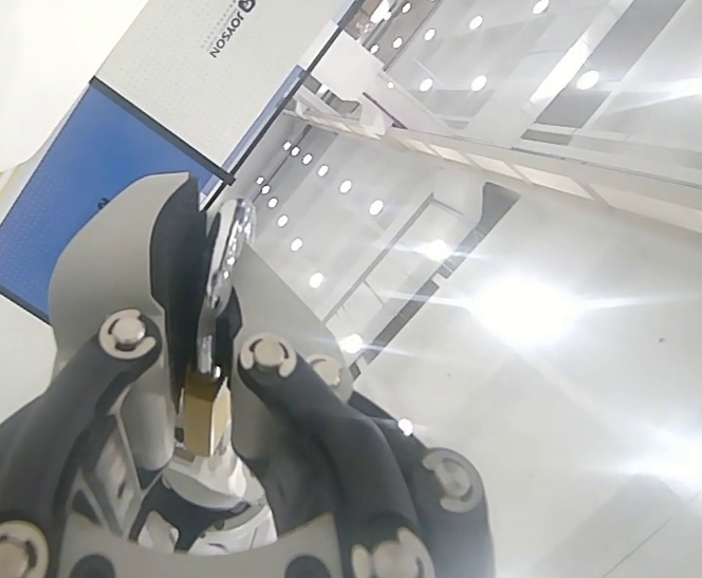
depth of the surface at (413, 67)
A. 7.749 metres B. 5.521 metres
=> A. 7.749 metres
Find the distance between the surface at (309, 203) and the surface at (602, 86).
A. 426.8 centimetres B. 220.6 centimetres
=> A. 426.8 centimetres
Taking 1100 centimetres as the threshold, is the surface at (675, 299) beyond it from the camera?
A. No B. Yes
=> A. No
